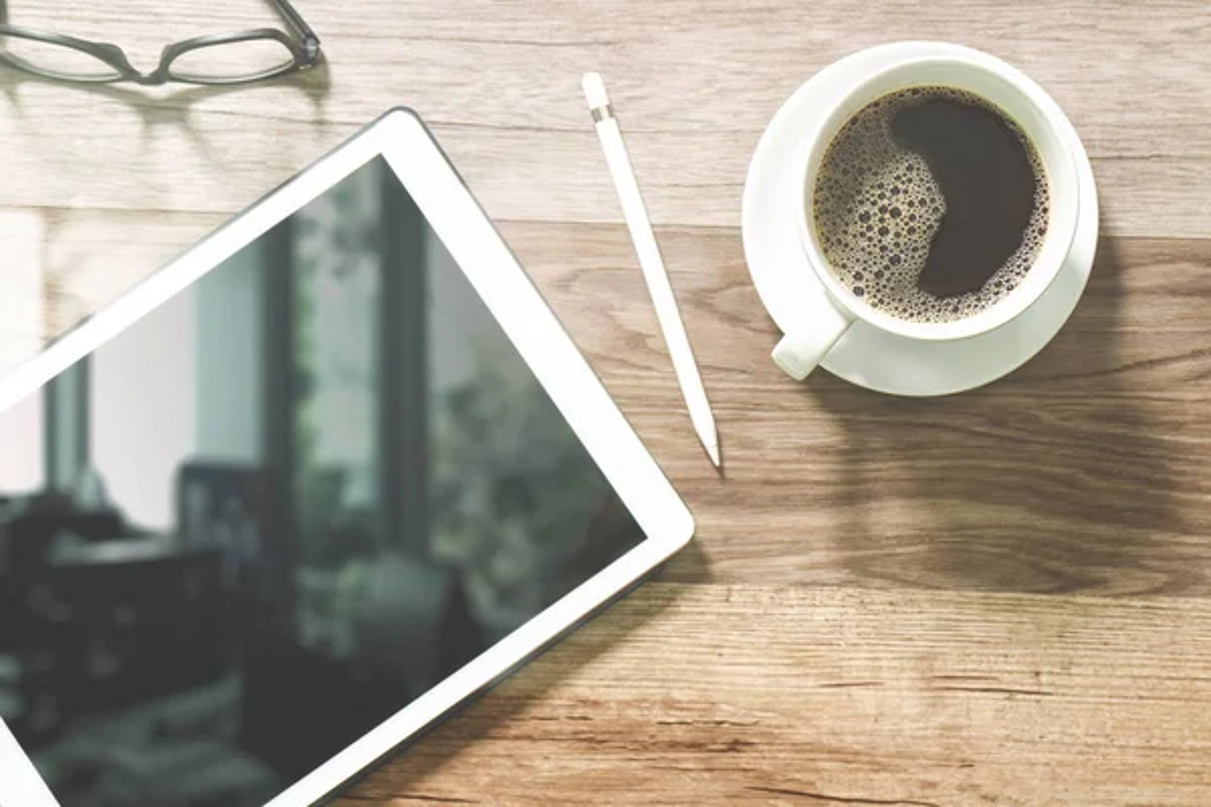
What's the straight distance from the white pencil located at 650,263 over to the white saucer located at 868,341? Round it.
10 cm.

Report the depth value at the white coffee cup. Round it.
70 cm.

Under 200 cm from the camera, the black coffee?
Yes.

I want to know how far the white pencil is from the camera. Round it.
76 cm.

Checking: how far is the white saucer from my camera right now? Round it.
74 cm.

Would you say the spot at 91,547 sits under 120 cm away from the camera?
Yes.

Can you tell how far the spot at 479,584 is from the camera? Round it.
74 cm.

